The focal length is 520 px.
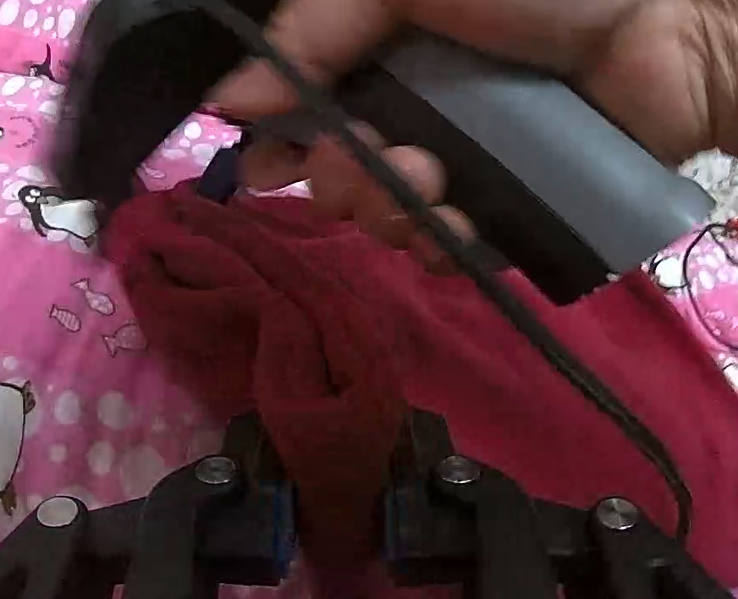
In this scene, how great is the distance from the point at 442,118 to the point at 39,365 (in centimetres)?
15.6

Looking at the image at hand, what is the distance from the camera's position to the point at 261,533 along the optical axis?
2.91 inches

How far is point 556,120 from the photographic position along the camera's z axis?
0.092 metres

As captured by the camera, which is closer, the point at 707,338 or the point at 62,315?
the point at 62,315

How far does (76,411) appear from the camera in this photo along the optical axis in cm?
15.4

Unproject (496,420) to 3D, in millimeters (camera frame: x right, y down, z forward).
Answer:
(57, 55, 225)

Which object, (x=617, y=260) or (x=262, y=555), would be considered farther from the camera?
(x=617, y=260)

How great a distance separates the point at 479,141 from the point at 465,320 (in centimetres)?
17.2

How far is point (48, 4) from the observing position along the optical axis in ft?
1.033

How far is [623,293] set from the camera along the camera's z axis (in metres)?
0.336

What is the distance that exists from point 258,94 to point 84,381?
119mm

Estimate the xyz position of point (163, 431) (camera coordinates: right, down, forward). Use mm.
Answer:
(-71, 48, 168)

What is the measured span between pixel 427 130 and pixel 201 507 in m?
0.084

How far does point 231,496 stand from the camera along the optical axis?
3.09 inches

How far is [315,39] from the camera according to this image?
100 millimetres

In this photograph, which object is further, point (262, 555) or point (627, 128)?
point (627, 128)

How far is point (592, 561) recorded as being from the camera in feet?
0.227

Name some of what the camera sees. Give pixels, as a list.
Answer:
- small dark red garment (307, 311)
- black cable (543, 336)
